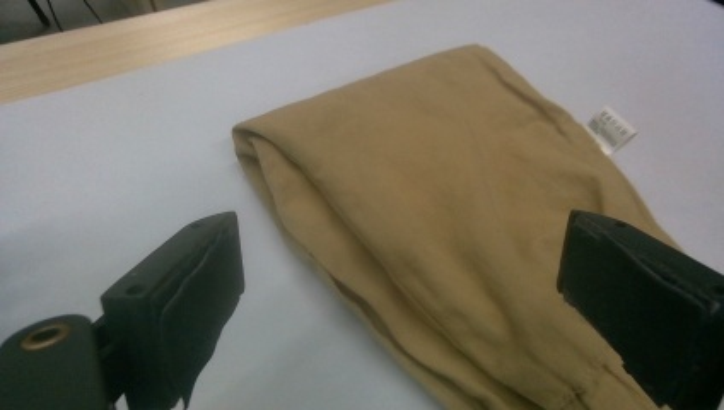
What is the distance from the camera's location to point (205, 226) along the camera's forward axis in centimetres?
8.4

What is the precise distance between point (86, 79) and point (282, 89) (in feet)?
0.47

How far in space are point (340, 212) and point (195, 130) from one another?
10.9cm

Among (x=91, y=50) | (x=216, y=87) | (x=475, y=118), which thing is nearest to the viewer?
(x=475, y=118)

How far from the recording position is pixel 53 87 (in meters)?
0.25

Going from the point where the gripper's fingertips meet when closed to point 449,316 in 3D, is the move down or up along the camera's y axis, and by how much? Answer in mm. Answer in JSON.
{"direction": "down", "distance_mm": 37}

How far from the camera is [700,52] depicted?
323mm

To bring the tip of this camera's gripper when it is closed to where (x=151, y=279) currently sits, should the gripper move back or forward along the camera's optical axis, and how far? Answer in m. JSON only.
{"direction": "back", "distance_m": 0.050}

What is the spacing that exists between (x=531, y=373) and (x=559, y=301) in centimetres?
2.8

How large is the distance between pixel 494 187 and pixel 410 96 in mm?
72

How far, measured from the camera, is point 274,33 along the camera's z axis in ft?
0.90

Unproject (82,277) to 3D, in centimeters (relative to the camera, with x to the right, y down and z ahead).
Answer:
(-12.2, 3.2, 16.0)

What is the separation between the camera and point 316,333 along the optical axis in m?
0.16

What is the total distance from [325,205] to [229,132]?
8.5 cm

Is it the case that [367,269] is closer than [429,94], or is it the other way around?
[367,269]

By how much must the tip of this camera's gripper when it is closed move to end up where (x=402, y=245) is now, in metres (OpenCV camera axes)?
(0.007, 0.009, 0.044)

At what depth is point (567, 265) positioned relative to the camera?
0.09 metres

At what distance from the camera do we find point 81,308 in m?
0.15

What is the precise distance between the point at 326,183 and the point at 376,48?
0.497 feet

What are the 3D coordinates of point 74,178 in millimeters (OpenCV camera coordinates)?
(-147, -14, 187)

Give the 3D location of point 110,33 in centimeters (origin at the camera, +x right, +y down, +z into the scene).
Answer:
(-20.0, -13.6, 29.1)

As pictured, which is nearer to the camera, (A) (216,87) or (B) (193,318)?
(B) (193,318)

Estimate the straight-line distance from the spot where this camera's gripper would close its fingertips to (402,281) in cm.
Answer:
4.7

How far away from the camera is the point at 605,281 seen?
7.7 cm

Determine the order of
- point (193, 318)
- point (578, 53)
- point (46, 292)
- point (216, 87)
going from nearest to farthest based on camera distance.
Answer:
point (193, 318)
point (46, 292)
point (216, 87)
point (578, 53)

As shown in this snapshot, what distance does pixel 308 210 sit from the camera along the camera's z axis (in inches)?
6.78

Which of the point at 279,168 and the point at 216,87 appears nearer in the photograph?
the point at 279,168
